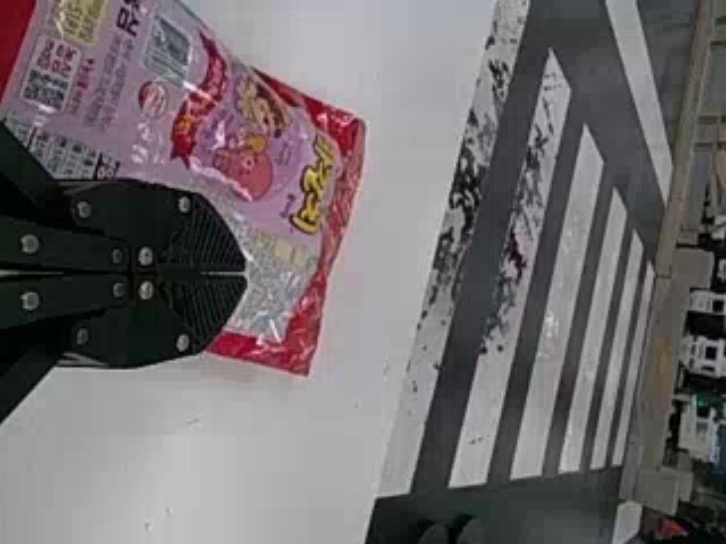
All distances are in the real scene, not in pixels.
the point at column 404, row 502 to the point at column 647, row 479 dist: 15.8 ft
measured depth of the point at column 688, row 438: 23.8 ft
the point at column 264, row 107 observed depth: 0.9 ft
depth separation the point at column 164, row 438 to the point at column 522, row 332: 7.7 ft
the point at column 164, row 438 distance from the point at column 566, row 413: 11.9 ft
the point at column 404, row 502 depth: 6.3 ft
